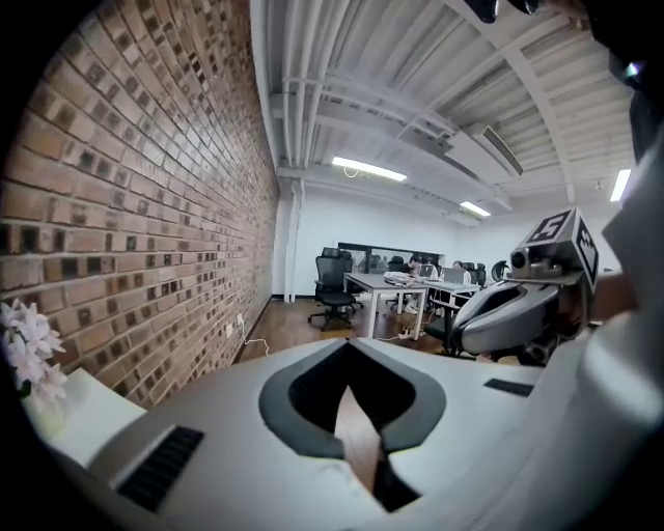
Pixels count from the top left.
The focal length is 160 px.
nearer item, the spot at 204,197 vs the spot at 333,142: The spot at 204,197
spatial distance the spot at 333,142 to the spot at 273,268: 2.60 metres
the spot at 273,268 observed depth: 3.03 metres
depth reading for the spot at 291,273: 2.98 metres
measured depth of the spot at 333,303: 1.97 metres
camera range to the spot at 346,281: 2.62 metres
